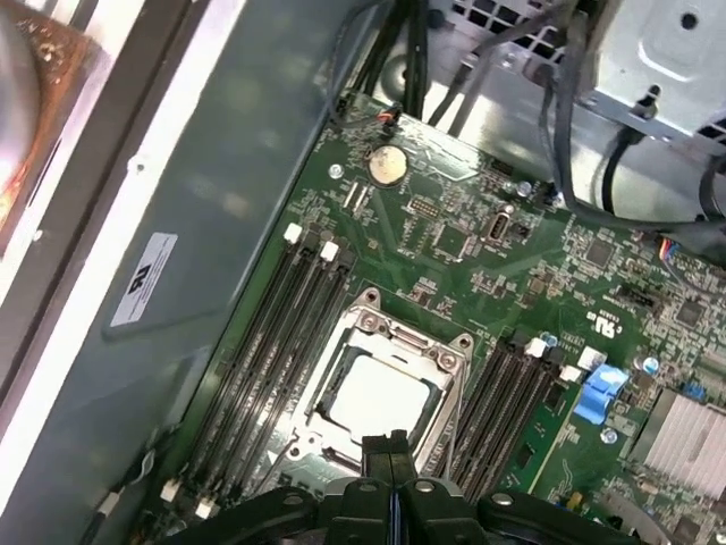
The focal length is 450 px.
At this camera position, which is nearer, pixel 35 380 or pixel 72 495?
pixel 35 380

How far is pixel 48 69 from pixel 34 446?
25.0 cm

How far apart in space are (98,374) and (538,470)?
0.189 metres

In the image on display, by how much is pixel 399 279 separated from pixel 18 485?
0.586 ft

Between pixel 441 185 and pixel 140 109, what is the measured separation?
0.571ft

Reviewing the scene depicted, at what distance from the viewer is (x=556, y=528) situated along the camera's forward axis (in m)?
0.098

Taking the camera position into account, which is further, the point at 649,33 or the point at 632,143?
the point at 632,143

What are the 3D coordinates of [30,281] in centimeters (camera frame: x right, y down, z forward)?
(-6.8, 0.1, 9.2)

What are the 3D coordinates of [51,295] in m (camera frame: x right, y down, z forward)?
(-0.064, 0.004, 0.093)

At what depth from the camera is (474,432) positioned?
0.787 feet

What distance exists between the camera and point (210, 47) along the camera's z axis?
0.092 m

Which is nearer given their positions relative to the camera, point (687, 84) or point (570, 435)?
point (687, 84)

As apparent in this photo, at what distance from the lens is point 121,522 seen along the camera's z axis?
0.225 meters

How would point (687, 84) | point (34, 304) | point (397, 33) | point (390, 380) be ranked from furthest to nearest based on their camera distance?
1. point (397, 33)
2. point (390, 380)
3. point (687, 84)
4. point (34, 304)

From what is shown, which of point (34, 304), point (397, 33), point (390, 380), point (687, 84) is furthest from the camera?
point (397, 33)

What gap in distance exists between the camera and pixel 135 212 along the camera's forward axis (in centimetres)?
9.3

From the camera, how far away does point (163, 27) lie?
91mm

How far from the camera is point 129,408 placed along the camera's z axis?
0.564ft

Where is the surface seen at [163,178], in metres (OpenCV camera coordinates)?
(-0.042, -0.021, 0.095)

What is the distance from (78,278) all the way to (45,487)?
83 millimetres

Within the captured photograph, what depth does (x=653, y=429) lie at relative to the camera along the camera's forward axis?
0.766 ft

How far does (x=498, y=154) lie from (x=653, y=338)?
13.0cm

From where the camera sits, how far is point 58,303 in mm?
93
